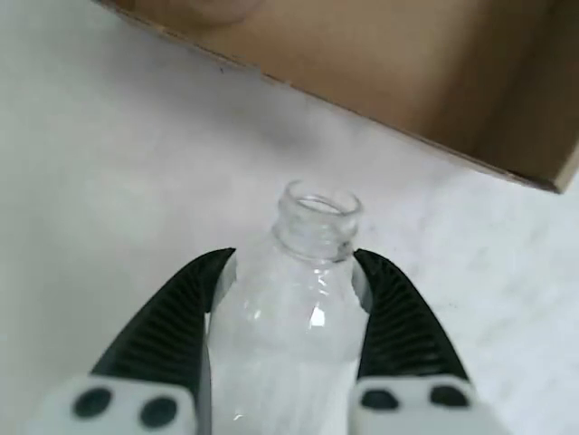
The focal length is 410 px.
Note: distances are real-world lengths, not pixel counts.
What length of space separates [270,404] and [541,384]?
117mm

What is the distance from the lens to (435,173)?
0.156 meters

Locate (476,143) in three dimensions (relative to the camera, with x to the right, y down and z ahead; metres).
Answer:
(0.067, -0.028, 0.154)

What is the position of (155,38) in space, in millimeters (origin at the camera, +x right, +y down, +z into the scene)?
(-50, -63, 145)

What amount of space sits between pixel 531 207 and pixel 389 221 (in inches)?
2.14

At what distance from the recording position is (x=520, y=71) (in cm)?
14.7

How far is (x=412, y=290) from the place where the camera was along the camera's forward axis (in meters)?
0.110

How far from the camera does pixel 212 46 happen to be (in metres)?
0.148

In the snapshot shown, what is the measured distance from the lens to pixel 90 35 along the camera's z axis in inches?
5.72

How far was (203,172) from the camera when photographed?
0.517 ft

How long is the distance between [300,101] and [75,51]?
0.271ft

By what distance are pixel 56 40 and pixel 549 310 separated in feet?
0.711

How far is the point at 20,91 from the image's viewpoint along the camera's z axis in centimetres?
15.1

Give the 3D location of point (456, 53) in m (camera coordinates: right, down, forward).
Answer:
(0.057, -0.059, 0.147)

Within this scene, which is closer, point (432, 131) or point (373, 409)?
point (373, 409)

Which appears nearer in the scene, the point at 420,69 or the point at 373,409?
the point at 373,409

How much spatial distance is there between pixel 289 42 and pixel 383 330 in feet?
0.349

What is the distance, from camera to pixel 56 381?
0.184 meters

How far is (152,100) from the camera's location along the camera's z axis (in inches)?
5.93

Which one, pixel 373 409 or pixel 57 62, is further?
pixel 57 62

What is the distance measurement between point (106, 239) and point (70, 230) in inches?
0.58
